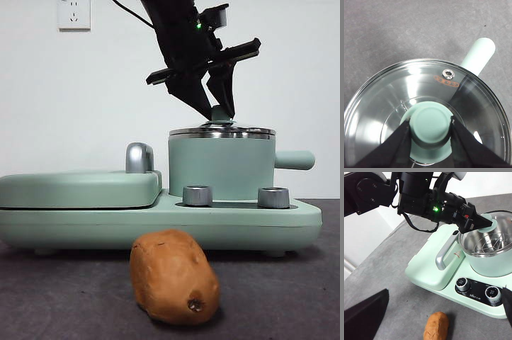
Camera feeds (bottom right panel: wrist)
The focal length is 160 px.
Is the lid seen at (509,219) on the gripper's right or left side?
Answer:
right
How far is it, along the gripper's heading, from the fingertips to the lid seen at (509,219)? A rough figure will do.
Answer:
294 mm
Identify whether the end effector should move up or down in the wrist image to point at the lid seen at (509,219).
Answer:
up
